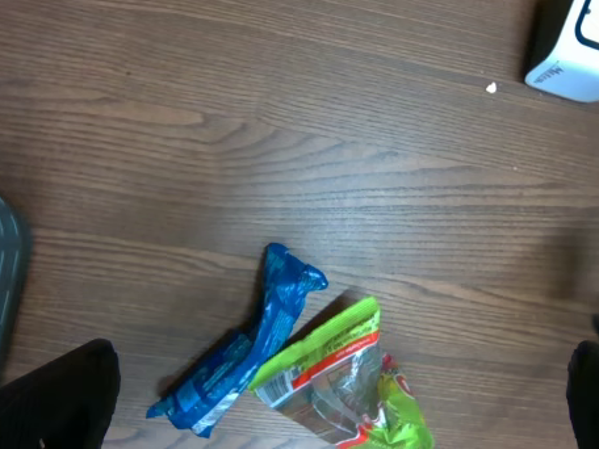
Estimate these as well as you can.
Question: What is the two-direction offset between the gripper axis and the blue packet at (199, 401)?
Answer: The sideways and vertical offset from the gripper's axis to the blue packet at (199, 401) is 11 cm left and 21 cm down.

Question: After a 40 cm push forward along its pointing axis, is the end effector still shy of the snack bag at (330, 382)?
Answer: no

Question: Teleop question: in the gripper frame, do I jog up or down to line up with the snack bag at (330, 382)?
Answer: In the tool frame, pointing straight at the snack bag at (330, 382) requires the gripper to move down.

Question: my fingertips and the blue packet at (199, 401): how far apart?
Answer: The straight-line distance between the gripper tips and the blue packet at (199, 401) is 29 cm.

